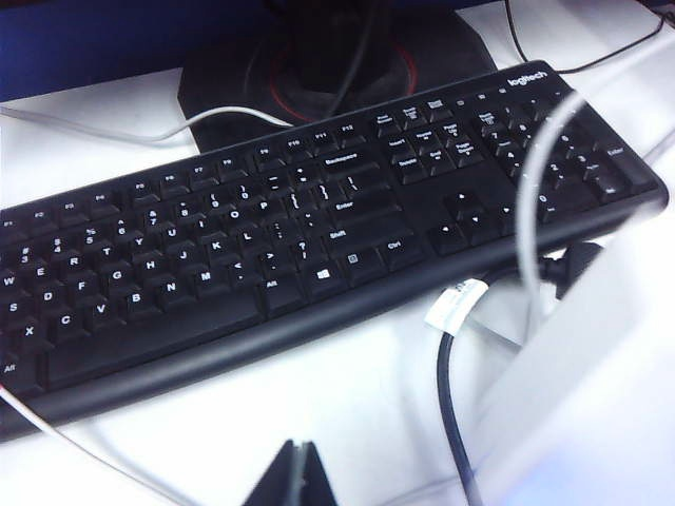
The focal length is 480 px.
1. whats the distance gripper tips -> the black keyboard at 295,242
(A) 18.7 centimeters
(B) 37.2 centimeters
(A)
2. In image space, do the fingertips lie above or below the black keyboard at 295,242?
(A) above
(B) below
(B)
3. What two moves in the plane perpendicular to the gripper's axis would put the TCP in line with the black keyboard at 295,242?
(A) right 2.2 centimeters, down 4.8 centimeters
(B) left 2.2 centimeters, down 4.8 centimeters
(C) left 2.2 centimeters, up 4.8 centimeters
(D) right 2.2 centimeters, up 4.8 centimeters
(B)
